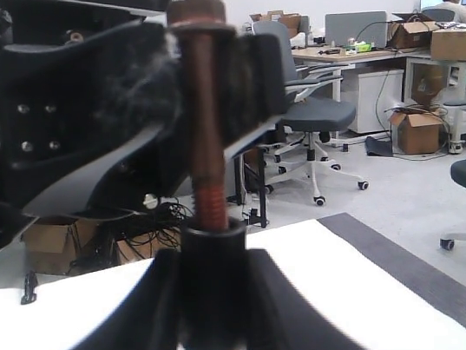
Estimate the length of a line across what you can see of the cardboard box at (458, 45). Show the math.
Physical size ≈ 20.4 cm
Opposite edges: (458, 29), (458, 60)
Size in pixels = 60 − 29 = 31 px
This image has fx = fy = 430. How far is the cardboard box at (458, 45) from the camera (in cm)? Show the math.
Depth = focal length × physical size / size in pixels = 430 × 20.4 / 31 = 283.0 cm
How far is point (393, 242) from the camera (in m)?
0.733
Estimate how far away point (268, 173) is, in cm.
307.2
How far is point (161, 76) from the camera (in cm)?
10.1
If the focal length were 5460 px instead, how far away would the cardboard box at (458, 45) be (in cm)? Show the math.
Depth = focal length × physical size / size in pixels = 5460 × 20.4 / 31 = 3593.0 cm
